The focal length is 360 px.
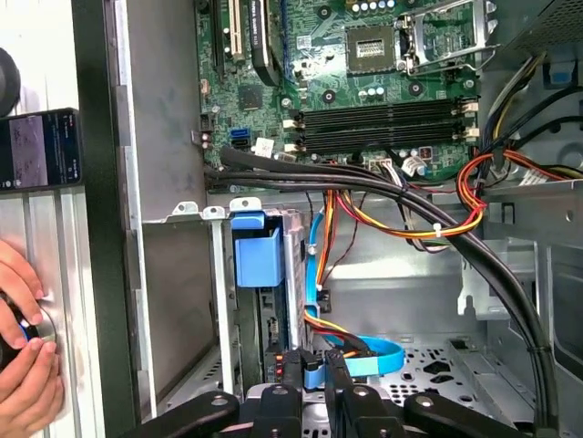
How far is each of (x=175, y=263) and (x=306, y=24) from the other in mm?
239

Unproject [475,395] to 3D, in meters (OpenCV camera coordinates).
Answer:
(0.123, 0.116, 0.240)

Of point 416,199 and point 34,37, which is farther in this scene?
point 34,37

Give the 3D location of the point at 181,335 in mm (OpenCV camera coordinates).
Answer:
(-84, 86, 276)

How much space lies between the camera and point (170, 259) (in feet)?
0.891

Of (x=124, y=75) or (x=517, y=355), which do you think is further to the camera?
(x=517, y=355)

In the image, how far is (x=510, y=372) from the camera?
0.269 metres

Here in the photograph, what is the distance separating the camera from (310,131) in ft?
1.053

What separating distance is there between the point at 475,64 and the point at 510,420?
0.859ft

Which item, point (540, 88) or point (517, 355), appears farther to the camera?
point (540, 88)

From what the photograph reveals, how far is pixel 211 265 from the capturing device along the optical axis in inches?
14.04

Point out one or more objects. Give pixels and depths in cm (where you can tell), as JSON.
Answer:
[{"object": "disk", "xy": [293, 264], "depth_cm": 20.3}, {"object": "blue data cable", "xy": [392, 358]}]

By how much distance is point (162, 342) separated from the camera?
0.799ft

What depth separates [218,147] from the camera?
1.106ft

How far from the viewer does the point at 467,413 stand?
99 mm

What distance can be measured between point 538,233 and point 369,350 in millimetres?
127

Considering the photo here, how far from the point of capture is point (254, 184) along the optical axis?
0.264 meters

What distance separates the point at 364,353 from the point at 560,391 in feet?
0.377
